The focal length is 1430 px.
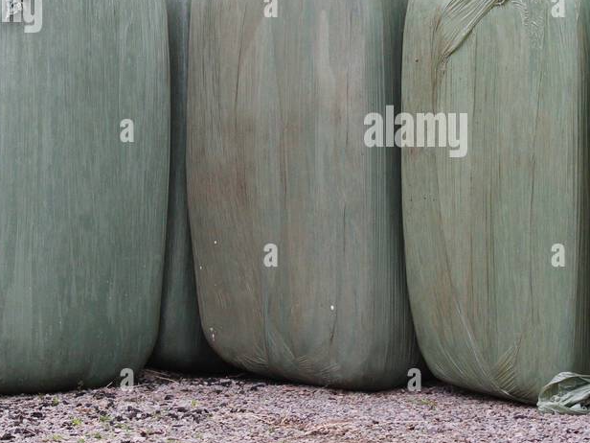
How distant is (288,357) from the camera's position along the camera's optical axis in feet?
18.9

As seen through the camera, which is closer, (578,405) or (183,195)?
(578,405)

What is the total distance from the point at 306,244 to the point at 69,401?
108 centimetres

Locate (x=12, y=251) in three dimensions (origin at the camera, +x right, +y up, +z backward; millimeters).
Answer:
(-1055, -112, -5474)

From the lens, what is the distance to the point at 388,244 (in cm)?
558

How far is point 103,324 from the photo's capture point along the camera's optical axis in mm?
5692

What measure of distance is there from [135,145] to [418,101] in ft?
3.80

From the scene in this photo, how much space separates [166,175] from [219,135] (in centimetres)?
28

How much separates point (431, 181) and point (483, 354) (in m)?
0.68

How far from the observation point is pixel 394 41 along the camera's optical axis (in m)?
5.53

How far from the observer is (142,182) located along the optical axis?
5761 millimetres

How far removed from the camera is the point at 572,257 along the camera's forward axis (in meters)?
5.09

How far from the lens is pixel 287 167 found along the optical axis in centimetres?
563

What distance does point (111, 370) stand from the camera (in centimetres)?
579

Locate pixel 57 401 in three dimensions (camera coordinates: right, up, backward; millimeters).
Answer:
(-897, -682, -5549)

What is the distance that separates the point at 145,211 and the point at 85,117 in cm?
46

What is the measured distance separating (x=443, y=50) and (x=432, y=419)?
1353 mm

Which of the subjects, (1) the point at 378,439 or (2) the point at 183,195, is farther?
(2) the point at 183,195

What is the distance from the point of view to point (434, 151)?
17.5ft

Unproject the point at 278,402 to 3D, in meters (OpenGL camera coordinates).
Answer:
(-0.06, -0.69, -5.55)
